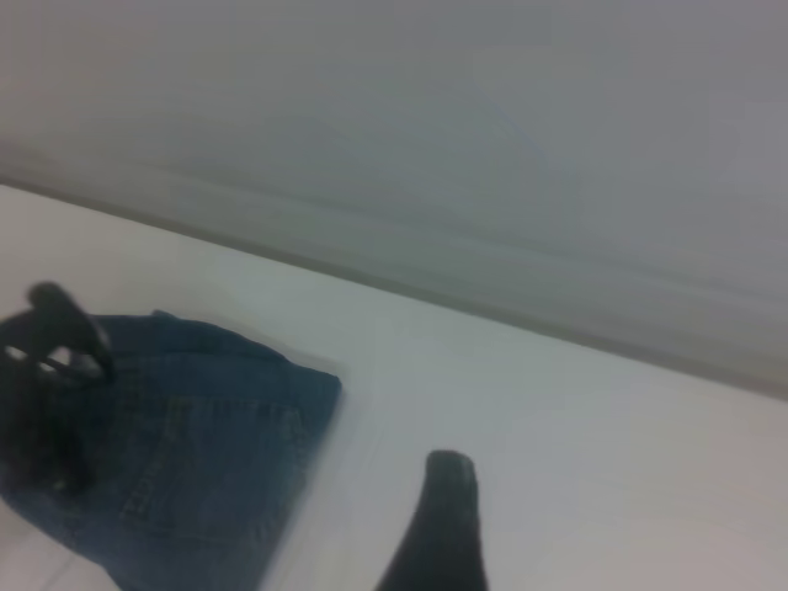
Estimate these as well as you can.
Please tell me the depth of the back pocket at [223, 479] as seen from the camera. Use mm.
626 millimetres
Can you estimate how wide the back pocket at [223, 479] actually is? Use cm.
12.8 centimetres
